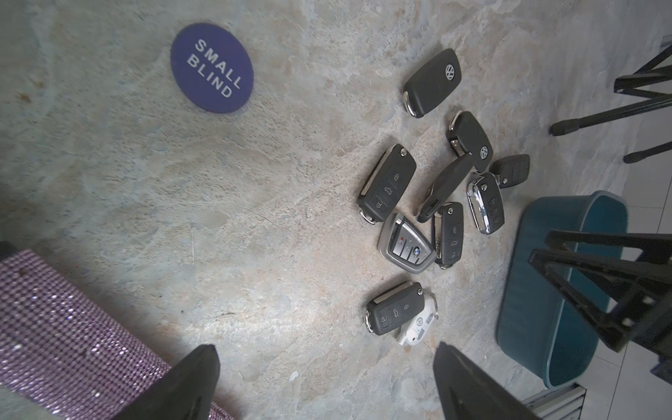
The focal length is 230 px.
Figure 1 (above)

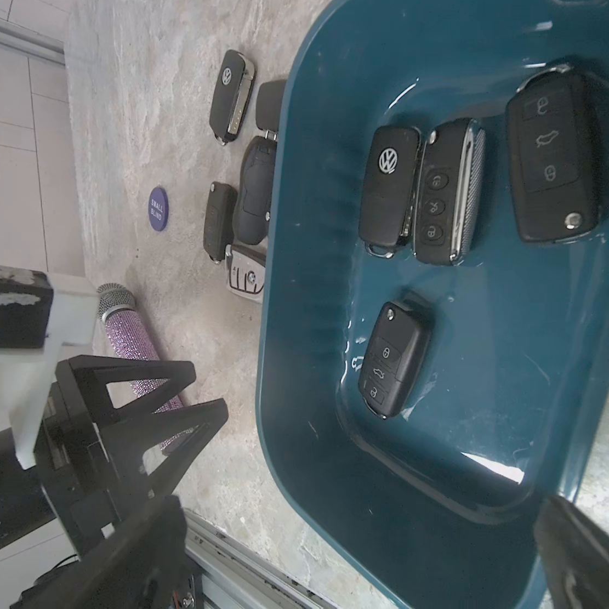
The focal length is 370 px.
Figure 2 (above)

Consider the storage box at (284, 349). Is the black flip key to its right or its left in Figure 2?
Right.
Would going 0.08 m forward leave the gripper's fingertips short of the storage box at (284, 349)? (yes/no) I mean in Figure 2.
Yes.
